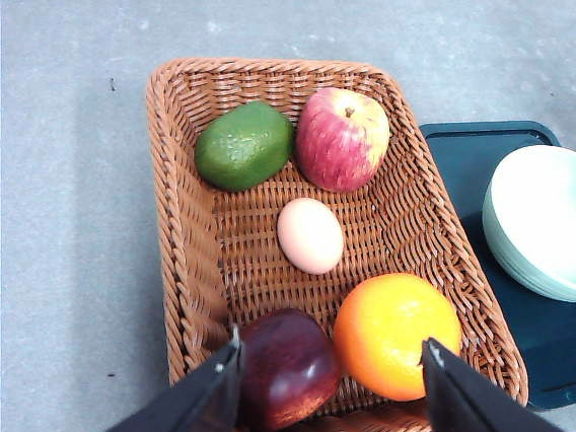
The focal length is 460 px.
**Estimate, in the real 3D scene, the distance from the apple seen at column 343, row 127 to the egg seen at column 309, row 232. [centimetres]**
7.9 cm.

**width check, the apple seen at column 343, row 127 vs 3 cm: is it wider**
Yes.

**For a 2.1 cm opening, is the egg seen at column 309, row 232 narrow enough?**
No.

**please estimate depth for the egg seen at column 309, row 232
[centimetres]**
31.2 cm.

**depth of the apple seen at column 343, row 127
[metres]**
0.325 m.

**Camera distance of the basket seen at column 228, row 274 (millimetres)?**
323 mm.

